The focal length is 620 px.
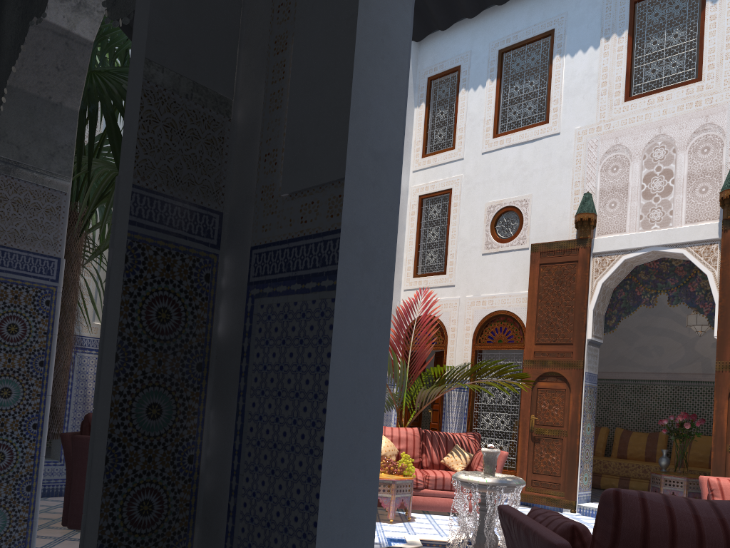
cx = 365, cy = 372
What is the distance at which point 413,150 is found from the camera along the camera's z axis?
741 cm

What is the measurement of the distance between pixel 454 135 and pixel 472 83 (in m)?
0.57

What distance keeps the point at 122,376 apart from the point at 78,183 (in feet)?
4.87

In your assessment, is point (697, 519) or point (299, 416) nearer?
point (299, 416)

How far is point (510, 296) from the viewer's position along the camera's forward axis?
6.31 metres

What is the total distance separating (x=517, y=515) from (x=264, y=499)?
83 centimetres

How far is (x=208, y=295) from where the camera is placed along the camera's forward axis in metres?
1.59

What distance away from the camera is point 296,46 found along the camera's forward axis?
145 centimetres

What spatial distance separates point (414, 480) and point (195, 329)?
3780 millimetres

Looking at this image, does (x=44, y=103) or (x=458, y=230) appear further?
(x=458, y=230)

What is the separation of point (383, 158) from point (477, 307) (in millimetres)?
5542

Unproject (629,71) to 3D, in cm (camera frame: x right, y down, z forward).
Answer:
(241, -274, 569)

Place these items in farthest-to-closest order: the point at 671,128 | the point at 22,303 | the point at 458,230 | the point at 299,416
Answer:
the point at 458,230, the point at 671,128, the point at 22,303, the point at 299,416

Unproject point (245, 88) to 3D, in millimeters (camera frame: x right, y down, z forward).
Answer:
(-310, -737, 1623)

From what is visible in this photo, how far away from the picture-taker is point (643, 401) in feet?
24.8

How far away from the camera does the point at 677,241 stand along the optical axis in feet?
17.2

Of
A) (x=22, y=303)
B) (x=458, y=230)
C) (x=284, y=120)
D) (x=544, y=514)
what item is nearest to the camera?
(x=284, y=120)

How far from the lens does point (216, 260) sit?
1.60 metres

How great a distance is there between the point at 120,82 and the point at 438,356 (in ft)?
15.6

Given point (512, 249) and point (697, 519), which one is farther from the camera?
point (512, 249)

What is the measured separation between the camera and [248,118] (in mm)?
1601

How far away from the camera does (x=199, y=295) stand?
1.57 m

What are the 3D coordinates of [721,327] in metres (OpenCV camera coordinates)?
(2.80, -0.36, 4.91)
